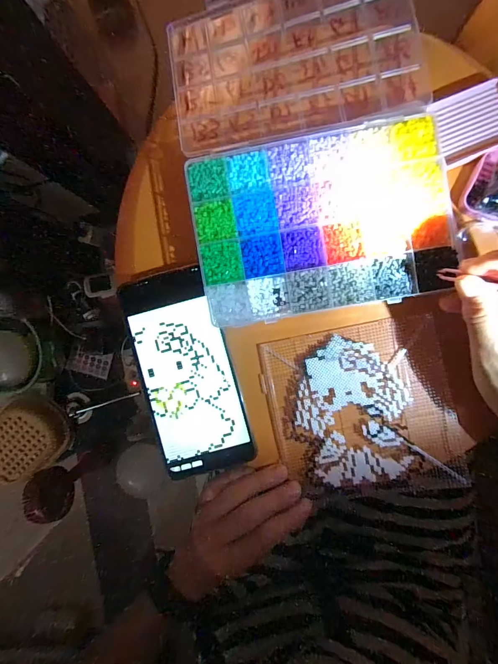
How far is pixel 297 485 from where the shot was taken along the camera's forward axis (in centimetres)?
26.3

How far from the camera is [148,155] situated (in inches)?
10.52

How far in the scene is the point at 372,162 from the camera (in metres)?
0.238

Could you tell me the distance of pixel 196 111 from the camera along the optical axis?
25.4 centimetres

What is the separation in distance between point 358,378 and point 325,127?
0.644 feet

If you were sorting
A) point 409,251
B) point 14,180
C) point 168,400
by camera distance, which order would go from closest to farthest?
point 409,251, point 168,400, point 14,180

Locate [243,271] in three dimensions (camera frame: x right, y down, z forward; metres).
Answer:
(-0.004, -0.047, 0.248)

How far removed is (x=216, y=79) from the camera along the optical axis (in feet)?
0.848

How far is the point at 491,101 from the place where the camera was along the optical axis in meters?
0.245

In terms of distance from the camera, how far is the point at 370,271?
24.2 centimetres

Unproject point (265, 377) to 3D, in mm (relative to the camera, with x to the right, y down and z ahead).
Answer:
(14, 38, 271)

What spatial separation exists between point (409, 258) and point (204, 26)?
255mm

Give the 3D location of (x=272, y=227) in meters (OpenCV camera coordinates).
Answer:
(0.018, -0.080, 0.245)

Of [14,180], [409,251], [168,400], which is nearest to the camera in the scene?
[409,251]

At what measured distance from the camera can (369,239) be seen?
24.1 cm

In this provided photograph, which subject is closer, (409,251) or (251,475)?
(409,251)

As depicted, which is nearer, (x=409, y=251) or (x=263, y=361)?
(x=409, y=251)

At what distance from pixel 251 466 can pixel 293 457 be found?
36mm

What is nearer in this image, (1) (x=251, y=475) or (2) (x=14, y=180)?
(1) (x=251, y=475)

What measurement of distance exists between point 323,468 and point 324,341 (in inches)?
4.11

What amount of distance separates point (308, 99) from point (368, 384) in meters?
0.230

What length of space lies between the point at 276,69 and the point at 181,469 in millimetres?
330

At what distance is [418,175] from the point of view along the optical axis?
23.6 cm
